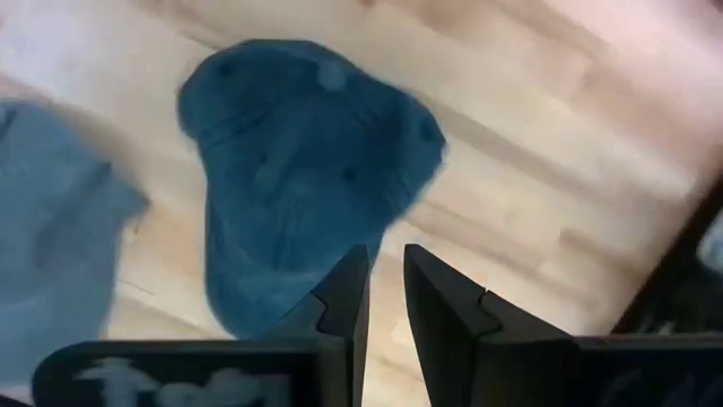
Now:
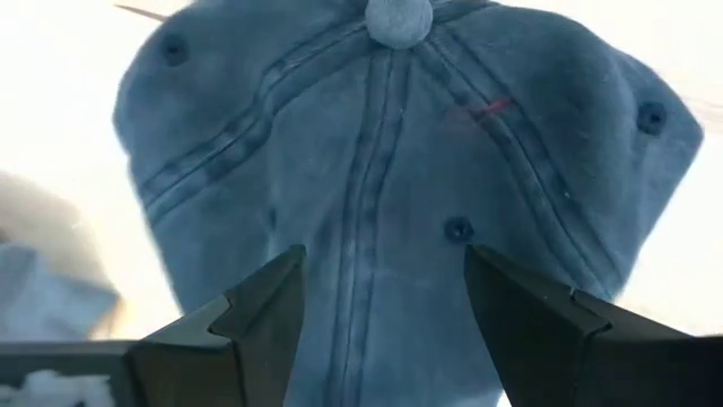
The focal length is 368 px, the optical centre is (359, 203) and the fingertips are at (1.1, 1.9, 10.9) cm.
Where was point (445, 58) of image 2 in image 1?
[350, 97]
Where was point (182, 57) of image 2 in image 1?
[229, 75]
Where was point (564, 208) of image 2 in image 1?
[389, 167]
